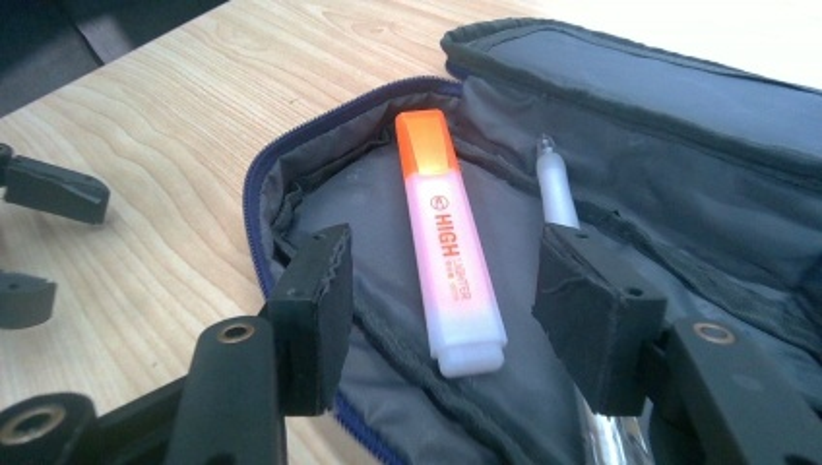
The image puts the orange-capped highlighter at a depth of 13.8 cm.
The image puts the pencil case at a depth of 14.9 cm.
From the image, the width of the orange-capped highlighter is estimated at 2.3 cm.
